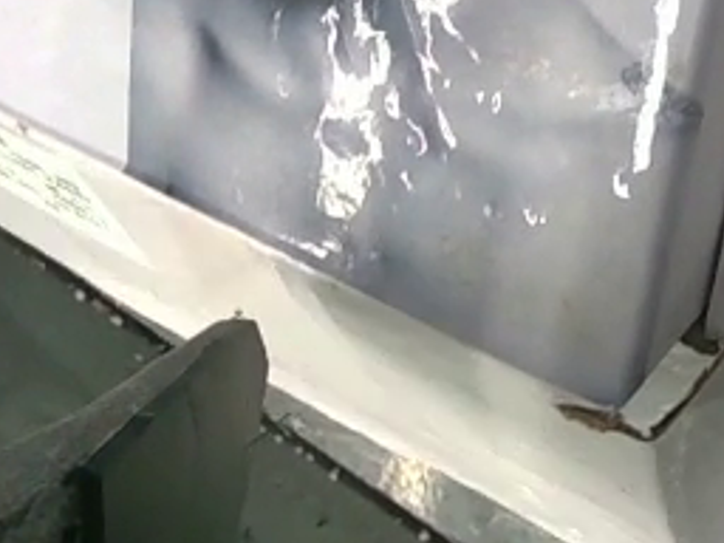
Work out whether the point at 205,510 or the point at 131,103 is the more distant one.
The point at 131,103 is further away.
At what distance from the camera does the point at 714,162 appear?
4.6 in or so.
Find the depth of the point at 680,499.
Around 5.4 in.
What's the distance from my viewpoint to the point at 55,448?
Its depth is about 4.2 in.
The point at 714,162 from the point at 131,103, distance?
3.6 in or so.
